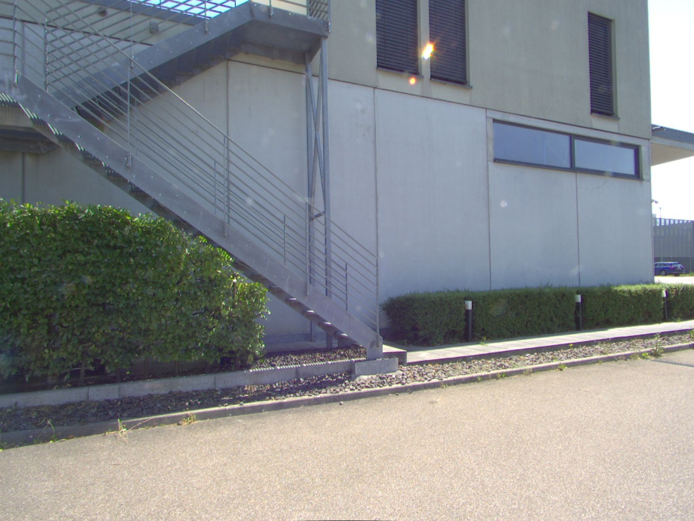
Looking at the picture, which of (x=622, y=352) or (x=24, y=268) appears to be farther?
(x=622, y=352)

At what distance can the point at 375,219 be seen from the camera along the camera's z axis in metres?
8.45

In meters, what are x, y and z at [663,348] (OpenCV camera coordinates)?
(5.52, 1.47, 7.43)

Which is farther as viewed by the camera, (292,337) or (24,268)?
(292,337)

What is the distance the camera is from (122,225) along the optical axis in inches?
181

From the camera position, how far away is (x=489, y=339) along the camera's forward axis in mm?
8009

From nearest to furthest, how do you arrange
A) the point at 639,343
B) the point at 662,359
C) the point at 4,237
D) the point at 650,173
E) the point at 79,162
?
the point at 4,237, the point at 79,162, the point at 662,359, the point at 639,343, the point at 650,173

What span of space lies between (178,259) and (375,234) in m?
4.44

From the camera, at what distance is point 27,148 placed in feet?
20.1

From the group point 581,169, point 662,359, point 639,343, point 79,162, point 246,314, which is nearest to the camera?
point 246,314

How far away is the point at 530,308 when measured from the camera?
330 inches

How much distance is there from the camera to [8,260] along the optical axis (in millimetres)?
4142

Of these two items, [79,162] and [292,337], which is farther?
[292,337]

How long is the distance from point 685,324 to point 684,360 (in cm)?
356

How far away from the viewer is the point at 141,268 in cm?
461

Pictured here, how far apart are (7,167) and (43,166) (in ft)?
1.41

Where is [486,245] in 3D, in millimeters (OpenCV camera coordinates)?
(3112, -330, 9559)

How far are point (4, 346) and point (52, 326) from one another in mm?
429

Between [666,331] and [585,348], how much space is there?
8.52 ft

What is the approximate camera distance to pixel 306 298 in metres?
5.46

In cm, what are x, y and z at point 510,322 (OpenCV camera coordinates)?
(314, 114, 816)

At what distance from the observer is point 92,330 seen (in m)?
4.40

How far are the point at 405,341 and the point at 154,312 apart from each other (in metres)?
4.29
